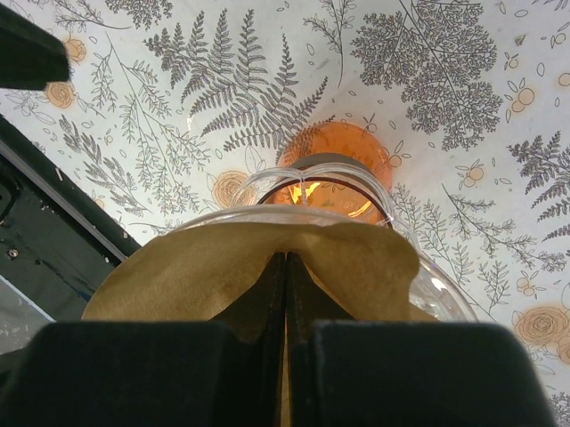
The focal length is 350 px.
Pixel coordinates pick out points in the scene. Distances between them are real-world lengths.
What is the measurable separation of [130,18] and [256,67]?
105 mm

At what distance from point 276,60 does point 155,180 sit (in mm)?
148

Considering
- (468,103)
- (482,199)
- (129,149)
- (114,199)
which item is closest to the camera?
(468,103)

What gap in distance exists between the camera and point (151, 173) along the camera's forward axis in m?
0.31

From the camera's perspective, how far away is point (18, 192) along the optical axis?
0.34 metres

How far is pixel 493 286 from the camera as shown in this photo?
11.56 inches

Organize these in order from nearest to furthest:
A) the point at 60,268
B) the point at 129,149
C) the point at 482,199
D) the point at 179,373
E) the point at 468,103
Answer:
the point at 179,373 < the point at 468,103 < the point at 482,199 < the point at 129,149 < the point at 60,268

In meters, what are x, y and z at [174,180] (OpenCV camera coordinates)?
(-0.101, -0.033, 0.309)

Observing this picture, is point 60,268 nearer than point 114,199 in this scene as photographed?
No

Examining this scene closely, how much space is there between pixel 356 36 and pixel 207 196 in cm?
17.4

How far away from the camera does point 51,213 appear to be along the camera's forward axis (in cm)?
34.6

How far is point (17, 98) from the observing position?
0.31 metres

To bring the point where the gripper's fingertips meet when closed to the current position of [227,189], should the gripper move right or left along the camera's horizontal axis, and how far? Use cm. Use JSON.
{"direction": "left", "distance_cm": 5.1}

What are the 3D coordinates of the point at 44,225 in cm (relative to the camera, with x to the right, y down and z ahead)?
(-24.9, 0.8, 35.2)

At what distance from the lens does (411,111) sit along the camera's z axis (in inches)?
10.04

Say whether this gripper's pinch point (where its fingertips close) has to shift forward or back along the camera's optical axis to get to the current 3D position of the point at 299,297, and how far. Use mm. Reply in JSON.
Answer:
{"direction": "back", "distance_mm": 56}

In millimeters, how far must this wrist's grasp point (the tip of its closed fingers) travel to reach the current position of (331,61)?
170

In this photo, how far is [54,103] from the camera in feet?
0.99

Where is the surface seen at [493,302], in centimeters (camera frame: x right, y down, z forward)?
(17.8, 7.4, 29.9)

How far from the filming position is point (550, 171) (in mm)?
253

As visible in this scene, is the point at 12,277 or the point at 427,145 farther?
the point at 12,277

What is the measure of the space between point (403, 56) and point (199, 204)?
203 millimetres

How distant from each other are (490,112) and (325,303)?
0.23 meters

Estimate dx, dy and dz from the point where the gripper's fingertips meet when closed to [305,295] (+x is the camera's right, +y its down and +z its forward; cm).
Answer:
(0.6, 0.2, -5.5)

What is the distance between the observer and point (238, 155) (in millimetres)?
290

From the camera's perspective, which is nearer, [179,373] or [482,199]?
[179,373]

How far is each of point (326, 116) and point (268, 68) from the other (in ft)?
0.18
